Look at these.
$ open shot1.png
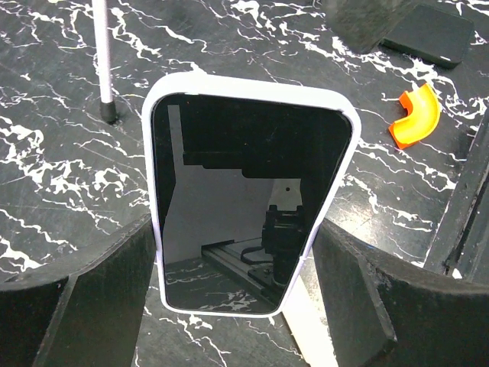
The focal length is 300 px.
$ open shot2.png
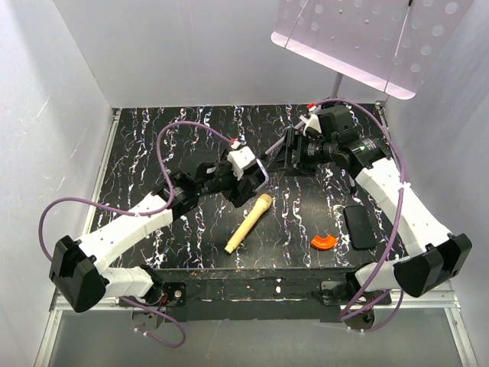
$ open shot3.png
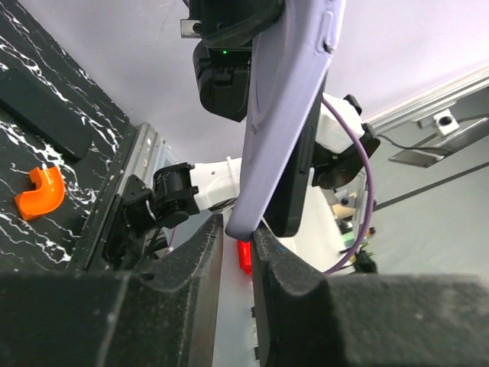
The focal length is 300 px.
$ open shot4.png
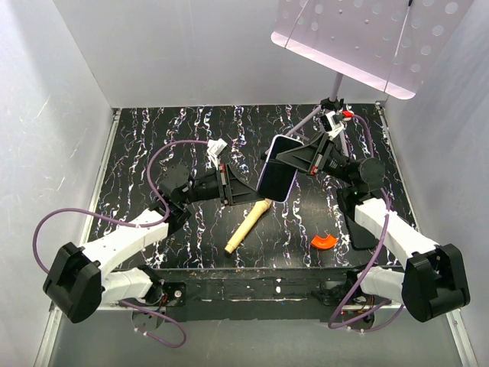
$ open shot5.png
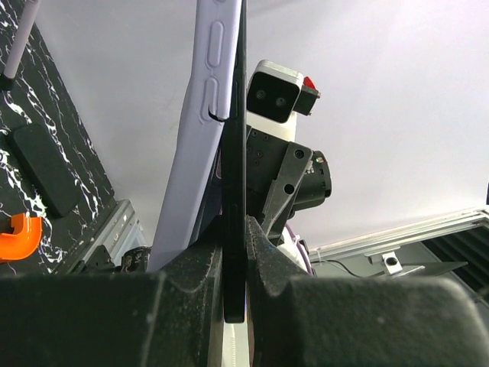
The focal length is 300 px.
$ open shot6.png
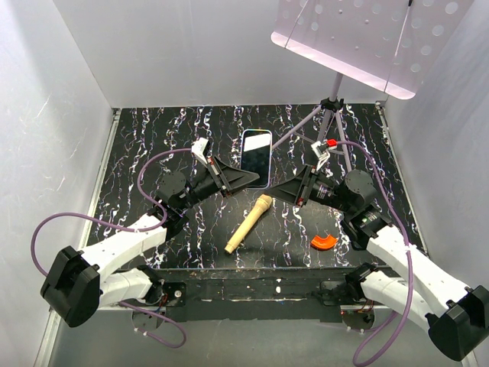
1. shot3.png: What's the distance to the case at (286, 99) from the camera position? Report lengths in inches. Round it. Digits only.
4
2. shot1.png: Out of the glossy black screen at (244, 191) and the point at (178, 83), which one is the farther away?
glossy black screen at (244, 191)
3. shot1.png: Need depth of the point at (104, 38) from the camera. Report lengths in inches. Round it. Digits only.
13
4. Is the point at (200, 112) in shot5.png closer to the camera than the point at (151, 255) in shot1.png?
Yep.
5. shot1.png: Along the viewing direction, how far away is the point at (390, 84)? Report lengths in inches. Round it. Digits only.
15
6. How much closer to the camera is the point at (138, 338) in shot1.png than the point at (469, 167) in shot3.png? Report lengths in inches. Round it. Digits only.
92
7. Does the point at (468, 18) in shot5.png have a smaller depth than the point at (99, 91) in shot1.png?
Nope.
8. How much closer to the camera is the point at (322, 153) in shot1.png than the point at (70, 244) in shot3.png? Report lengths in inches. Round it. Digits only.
12
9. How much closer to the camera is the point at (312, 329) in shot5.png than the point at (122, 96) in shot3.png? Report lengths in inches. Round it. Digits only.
25
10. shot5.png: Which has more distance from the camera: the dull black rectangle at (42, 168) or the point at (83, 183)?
point at (83, 183)
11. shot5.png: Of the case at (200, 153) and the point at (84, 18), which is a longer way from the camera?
point at (84, 18)
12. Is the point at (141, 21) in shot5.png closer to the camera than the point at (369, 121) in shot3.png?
Yep.
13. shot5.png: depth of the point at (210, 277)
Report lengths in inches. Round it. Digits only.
3
